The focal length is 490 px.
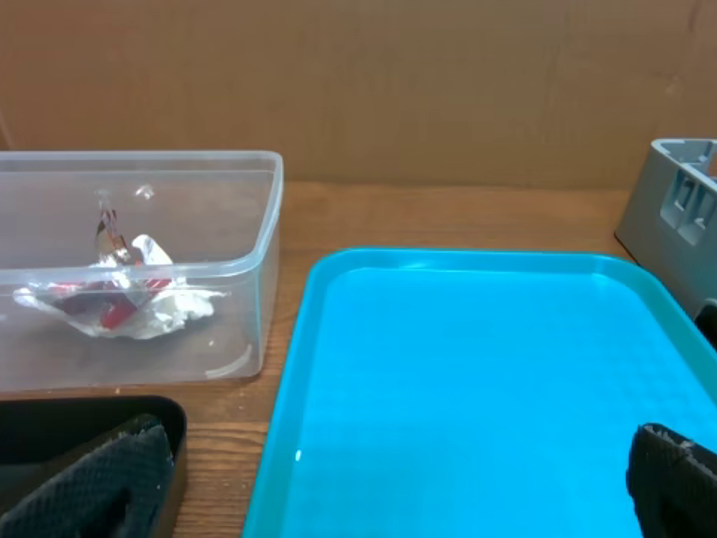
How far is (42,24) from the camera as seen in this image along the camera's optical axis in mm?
559

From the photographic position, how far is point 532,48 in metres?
0.527

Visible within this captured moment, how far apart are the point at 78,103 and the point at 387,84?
367mm

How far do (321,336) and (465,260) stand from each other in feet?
0.509

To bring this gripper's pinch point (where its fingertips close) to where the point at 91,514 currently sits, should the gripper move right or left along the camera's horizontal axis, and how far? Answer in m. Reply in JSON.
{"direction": "left", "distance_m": 0.048}

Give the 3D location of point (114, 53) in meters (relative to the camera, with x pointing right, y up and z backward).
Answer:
(-0.273, 0.243, -0.568)

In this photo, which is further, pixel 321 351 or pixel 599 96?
pixel 599 96

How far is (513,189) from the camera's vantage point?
1.977 feet

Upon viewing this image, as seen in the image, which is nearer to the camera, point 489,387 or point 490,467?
point 490,467

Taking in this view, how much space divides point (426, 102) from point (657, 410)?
0.411 metres

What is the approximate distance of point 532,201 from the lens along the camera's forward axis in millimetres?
573

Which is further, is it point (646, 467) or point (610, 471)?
point (610, 471)

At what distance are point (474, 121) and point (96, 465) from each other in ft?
1.866

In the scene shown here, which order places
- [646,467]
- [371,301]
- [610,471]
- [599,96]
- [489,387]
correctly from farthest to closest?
[599,96], [371,301], [489,387], [610,471], [646,467]

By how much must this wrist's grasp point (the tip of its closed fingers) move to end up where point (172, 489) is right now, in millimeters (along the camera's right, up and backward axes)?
(-99, -76, -154)

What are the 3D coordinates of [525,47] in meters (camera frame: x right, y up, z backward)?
(0.186, 0.248, -0.527)

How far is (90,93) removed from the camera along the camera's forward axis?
593 mm

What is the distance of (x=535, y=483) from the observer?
10.26 inches

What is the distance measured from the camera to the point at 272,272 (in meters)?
0.368

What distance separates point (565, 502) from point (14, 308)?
12.57 inches

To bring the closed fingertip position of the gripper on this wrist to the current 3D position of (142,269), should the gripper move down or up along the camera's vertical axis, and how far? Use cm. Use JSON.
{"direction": "up", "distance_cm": 3.3}

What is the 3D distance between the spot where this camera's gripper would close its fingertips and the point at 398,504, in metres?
0.184

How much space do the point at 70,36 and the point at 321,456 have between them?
0.547 metres

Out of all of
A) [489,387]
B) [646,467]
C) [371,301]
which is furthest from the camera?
[371,301]

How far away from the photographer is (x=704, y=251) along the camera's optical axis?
0.363 metres

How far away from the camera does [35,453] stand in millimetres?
282

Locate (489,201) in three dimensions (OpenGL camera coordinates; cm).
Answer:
(15.8, 8.2, -57.3)
